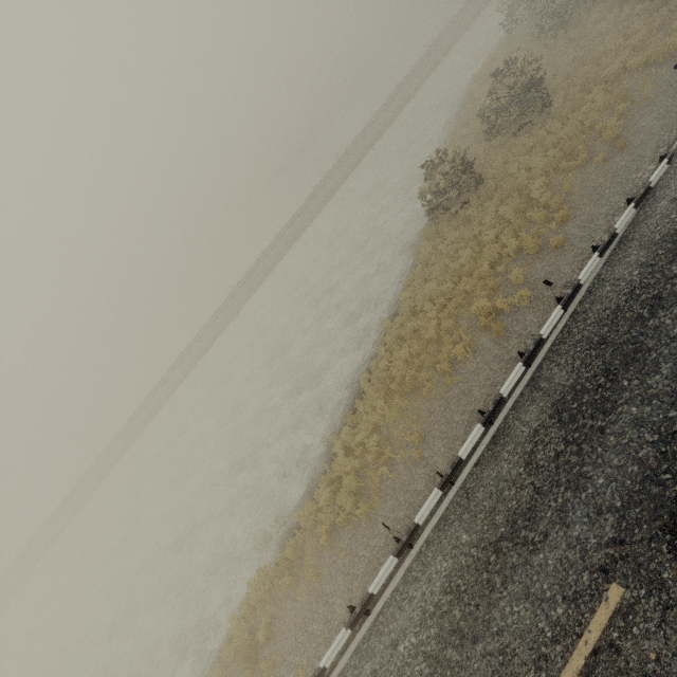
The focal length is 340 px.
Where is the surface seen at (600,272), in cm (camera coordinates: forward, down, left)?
(995, -194, -770)

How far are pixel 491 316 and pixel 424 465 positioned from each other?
547 centimetres

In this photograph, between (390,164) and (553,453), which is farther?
(390,164)

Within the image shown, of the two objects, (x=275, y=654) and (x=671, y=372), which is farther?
(x=275, y=654)

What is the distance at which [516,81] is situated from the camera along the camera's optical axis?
16516mm

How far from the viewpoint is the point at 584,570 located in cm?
654

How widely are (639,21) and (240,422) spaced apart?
2896cm

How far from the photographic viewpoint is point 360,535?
414 inches

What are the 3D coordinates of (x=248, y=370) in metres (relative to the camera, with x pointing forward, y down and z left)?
(25.14, 2.40, 6.72)

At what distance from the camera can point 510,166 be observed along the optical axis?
52.9 ft

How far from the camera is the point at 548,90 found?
1606 centimetres

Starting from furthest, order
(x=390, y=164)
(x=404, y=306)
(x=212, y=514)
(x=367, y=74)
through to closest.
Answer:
(x=367, y=74) > (x=390, y=164) > (x=212, y=514) > (x=404, y=306)

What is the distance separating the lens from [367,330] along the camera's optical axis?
1723 centimetres

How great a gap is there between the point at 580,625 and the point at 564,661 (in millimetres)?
665

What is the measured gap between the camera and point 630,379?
782 cm

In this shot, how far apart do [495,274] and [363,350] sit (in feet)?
21.9

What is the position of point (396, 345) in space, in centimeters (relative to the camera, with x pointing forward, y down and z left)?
(1473, 30, -251)

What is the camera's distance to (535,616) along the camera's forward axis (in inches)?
261

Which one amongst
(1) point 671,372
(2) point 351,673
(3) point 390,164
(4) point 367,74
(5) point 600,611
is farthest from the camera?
(4) point 367,74

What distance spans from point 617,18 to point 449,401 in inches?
860

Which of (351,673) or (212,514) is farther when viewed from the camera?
(212,514)
